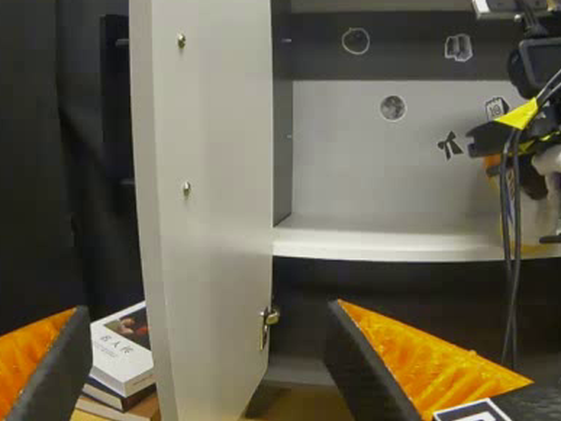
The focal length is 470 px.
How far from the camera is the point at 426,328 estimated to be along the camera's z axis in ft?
2.11

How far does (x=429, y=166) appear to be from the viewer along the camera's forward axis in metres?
0.64

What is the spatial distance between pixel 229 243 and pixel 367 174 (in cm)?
34.8

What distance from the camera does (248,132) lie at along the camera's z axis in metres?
0.39

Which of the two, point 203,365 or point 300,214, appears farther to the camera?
point 300,214

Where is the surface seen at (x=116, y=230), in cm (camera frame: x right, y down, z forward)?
(-38.4, 6.3, 105.5)

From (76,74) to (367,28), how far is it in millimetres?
707

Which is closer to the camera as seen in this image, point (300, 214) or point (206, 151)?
point (206, 151)

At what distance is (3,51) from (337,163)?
756 mm

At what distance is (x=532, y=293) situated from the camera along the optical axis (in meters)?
0.69

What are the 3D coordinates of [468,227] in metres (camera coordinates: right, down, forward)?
(0.244, 0.034, 0.571)

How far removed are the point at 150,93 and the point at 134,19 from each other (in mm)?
47

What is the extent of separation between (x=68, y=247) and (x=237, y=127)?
0.85 m

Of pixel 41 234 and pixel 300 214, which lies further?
pixel 41 234

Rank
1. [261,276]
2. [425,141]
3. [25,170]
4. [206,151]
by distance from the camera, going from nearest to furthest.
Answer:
[206,151], [261,276], [425,141], [25,170]

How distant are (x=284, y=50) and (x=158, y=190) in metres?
0.38

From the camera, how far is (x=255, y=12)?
1.233 feet

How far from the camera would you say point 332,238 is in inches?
21.39

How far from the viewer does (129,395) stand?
60.5cm

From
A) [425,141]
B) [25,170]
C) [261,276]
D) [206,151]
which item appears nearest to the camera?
[206,151]

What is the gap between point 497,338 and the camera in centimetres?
58.7

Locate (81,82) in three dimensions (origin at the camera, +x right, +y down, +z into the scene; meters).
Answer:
(-0.459, -0.326, 0.959)

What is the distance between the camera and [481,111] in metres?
0.60
